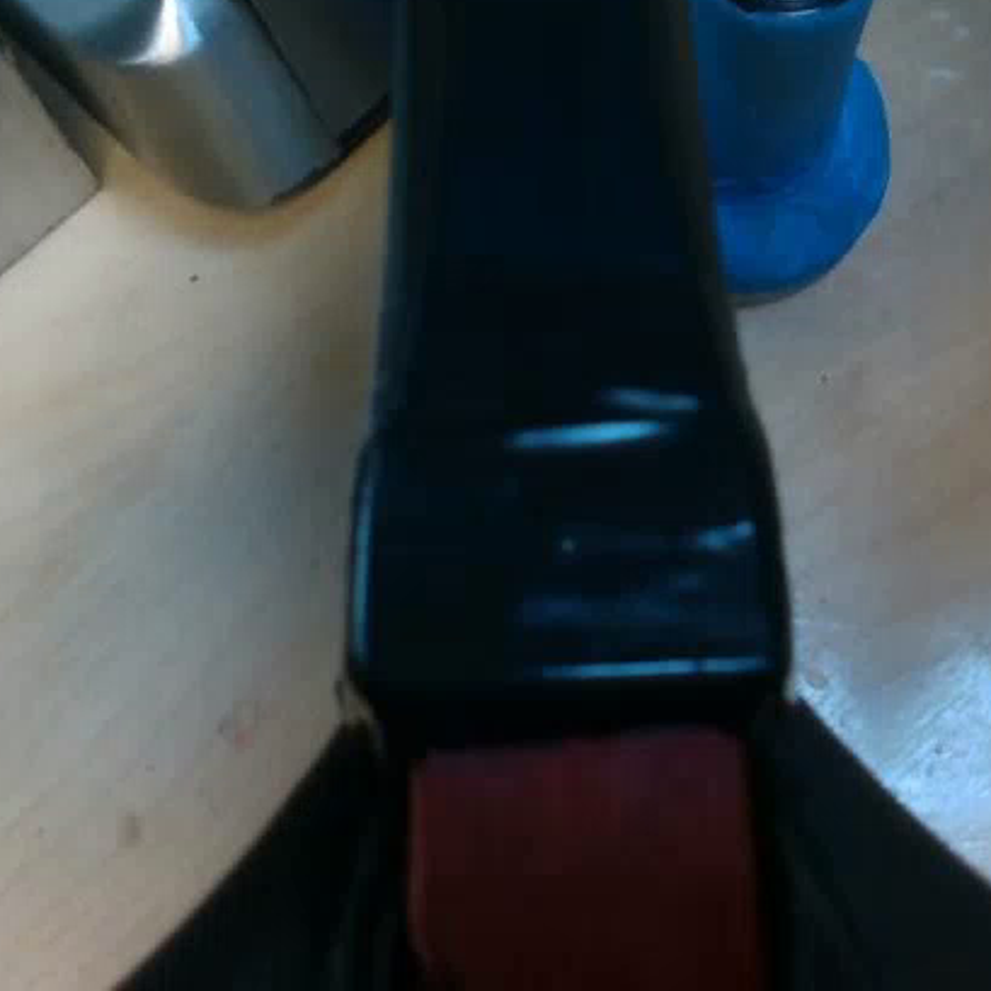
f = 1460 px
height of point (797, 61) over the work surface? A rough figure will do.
Its height is 59 millimetres.
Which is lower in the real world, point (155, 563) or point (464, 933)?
Point (155, 563) is lower.
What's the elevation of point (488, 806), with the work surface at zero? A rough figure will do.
It's 154 millimetres up.
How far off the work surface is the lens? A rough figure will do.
It's 239 millimetres up.
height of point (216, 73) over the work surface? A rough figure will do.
It's 45 millimetres up.
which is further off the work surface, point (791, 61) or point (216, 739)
Point (791, 61) is higher.
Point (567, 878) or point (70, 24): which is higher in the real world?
It's point (567, 878).
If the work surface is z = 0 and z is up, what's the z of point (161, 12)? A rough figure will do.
It's 53 millimetres up.
